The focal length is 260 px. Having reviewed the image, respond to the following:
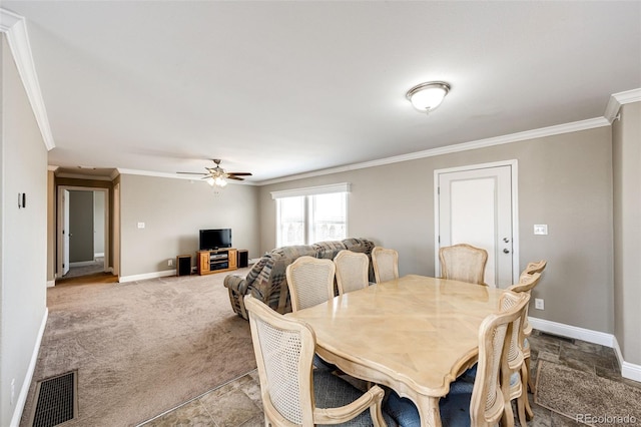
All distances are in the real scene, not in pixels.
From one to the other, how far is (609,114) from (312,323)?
358 centimetres

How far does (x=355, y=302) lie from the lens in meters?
2.05

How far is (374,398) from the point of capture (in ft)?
3.61

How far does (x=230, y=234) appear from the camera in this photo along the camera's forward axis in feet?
23.6

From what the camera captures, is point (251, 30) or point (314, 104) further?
point (314, 104)

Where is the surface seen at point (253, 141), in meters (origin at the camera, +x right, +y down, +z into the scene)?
(-0.94, -1.02, 3.69)

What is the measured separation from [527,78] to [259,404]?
128 inches

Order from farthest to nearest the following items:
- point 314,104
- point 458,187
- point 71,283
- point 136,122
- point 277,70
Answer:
point 71,283 → point 458,187 → point 136,122 → point 314,104 → point 277,70

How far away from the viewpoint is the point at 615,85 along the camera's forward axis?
2156 mm

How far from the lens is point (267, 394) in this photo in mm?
1197

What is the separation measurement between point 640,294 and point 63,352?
5.54 m

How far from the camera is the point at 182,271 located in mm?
6305

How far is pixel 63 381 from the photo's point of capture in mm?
2254

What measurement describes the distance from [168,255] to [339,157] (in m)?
4.84

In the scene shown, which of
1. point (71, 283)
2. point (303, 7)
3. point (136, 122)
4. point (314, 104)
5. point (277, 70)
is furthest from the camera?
point (71, 283)

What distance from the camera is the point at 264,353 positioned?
1133 mm

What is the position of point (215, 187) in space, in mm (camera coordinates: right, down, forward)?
(-2879, -702, 7148)

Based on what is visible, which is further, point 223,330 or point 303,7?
point 223,330

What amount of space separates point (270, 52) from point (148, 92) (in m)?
1.28

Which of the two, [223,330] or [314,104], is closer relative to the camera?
[314,104]

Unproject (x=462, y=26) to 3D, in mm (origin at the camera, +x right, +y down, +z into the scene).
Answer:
(799, -1053, 1465)

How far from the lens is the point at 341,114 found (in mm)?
2721

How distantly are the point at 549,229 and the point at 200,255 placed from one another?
6.59m
